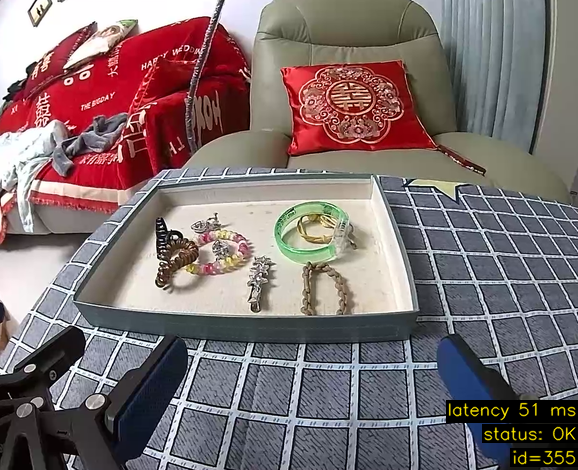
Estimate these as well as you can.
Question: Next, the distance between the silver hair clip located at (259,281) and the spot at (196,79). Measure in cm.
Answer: 65.7 cm

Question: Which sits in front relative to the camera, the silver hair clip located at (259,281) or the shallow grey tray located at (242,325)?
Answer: the shallow grey tray

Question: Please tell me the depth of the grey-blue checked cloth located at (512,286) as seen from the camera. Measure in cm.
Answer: 22.7 cm

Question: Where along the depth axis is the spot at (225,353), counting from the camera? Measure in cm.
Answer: 20.8 cm

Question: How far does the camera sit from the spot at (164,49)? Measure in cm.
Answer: 121.1 cm

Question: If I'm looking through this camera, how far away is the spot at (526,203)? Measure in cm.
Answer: 34.0 cm

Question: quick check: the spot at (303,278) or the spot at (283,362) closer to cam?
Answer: the spot at (283,362)

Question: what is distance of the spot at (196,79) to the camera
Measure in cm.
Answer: 67.9 cm

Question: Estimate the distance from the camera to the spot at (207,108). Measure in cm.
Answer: 105.4 cm

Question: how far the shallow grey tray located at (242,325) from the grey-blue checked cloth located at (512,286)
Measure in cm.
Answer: 25.3 cm

